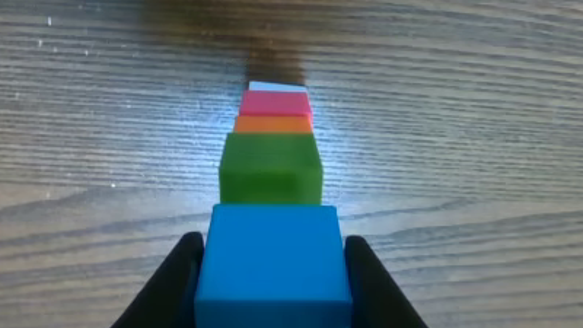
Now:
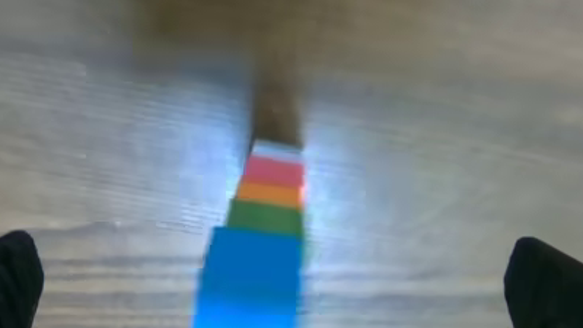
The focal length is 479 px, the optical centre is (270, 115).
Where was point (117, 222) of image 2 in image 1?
[113, 185]
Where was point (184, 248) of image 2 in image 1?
[187, 206]
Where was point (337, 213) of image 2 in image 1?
[350, 147]
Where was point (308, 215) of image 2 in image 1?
[318, 154]
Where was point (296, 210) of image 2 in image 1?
[303, 138]
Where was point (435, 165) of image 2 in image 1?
[451, 85]
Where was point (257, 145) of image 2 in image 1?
[252, 83]
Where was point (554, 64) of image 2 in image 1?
out of view
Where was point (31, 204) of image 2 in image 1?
[17, 177]
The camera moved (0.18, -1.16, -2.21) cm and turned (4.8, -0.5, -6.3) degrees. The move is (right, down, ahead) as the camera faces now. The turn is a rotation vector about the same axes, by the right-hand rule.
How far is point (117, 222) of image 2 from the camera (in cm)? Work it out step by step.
In image 1: (113, 185)
Lens distortion: small
Corrected for the turn = (113, 185) rotated by (-4.8, 0.5, 6.3) degrees = (106, 208)
Parallax in y = 208 - 222 = -14 px
Pixels from centre = 208 - 115 = 93 px
Depth = (focal length × move down - pixels from centre × move ahead) / parallax = (479 × (-1.16) - 93 × (-2.21)) / (-14) = (-555.64 - (-205.53)) / (-14) = -350.11 / (-14) = 25.0 cm
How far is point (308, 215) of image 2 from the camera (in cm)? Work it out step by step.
In image 1: (318, 154)
Lens distortion: small
Corrected for the turn = (318, 154) rotated by (-4.8, 0.5, 6.3) degrees = (316, 200)
Parallax in y = 200 - 215 = -15 px
Pixels from centre = 200 - 115 = 85 px
Depth = (focal length × move down - pixels from centre × move ahead) / parallax = (479 × (-1.16) - 85 × (-2.21)) / (-15) = (-555.64 - (-187.85)) / (-15) = -367.79 / (-15) = 24.5 cm
